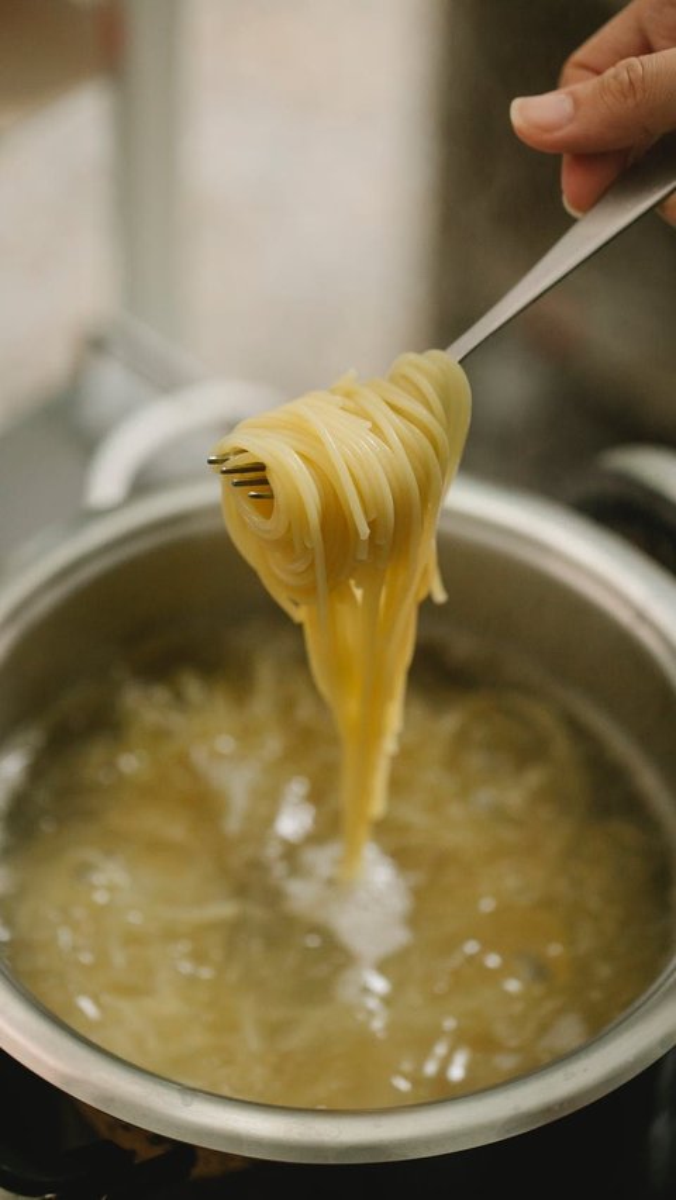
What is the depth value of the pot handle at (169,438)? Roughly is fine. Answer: 80 cm
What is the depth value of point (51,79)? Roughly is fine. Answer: 89 cm
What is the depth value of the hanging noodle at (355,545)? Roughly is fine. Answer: 60 cm
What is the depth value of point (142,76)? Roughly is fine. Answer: 95 cm
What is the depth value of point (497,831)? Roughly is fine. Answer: 71 cm
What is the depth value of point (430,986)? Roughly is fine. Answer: 66 cm
